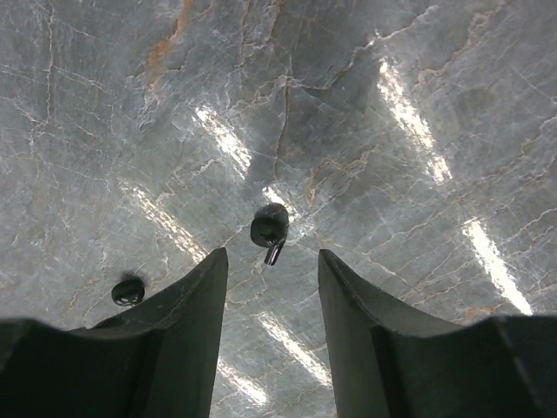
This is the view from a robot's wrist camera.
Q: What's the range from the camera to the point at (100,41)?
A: 13.8 cm
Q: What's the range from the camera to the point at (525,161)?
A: 14.3 cm
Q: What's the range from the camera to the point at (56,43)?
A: 14.1 cm
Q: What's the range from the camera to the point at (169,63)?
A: 14.0 cm
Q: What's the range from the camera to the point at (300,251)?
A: 18.3 cm
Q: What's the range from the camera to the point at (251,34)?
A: 13.0 cm
